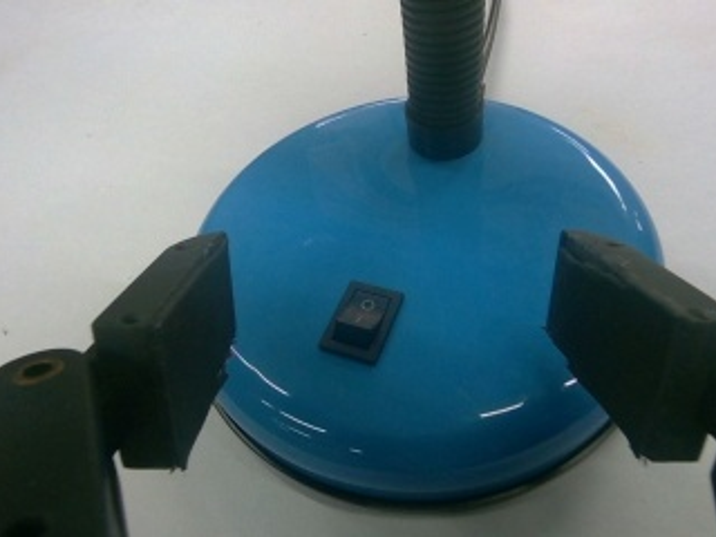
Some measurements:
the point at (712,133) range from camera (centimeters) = 18
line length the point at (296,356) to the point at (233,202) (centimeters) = 6
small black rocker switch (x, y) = (363,323)
